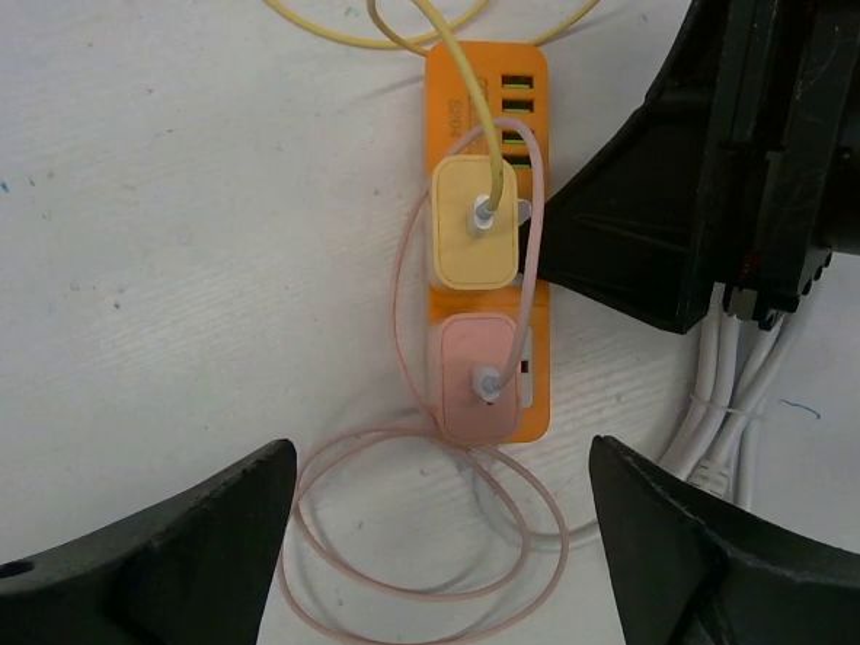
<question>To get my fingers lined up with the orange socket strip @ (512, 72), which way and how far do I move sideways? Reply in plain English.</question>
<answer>To be in line with the orange socket strip @ (512, 72), the fingertips should slide 2.4 cm right.</answer>
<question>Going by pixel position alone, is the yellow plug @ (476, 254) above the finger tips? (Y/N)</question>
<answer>Y.</answer>
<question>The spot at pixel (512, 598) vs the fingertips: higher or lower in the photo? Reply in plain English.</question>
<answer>In the photo, the spot at pixel (512, 598) appears lower than the fingertips.</answer>
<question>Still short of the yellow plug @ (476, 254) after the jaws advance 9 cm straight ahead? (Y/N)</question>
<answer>N</answer>
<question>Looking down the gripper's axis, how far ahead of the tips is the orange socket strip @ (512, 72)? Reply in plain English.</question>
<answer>Depth-wise, along the approach, the orange socket strip @ (512, 72) lies in front of the fingers by 14.9 cm.</answer>
